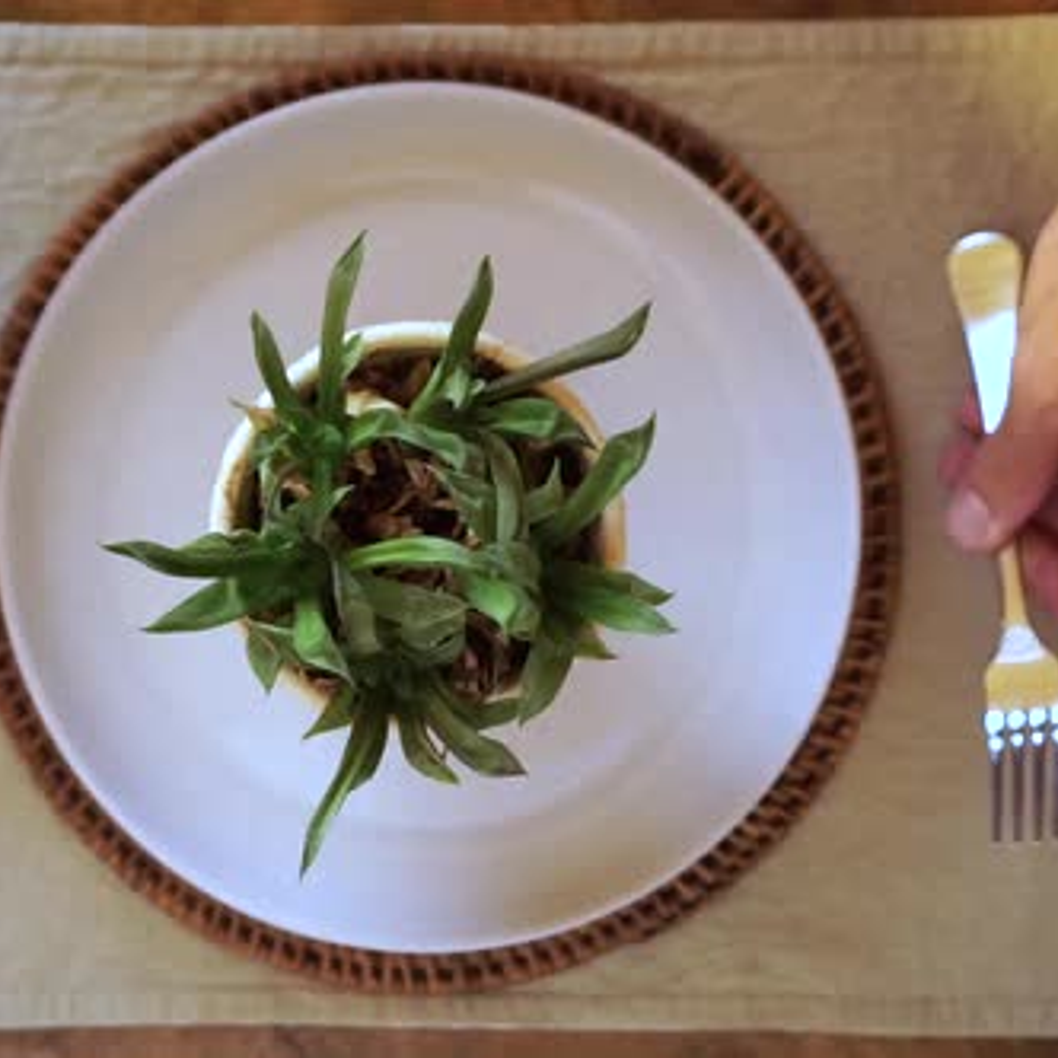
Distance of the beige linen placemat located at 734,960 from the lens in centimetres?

82.8 cm

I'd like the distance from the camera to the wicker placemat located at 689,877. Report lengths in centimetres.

80.3 cm

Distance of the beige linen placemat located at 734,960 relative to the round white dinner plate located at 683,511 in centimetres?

15.3 cm

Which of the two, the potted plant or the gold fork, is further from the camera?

the gold fork

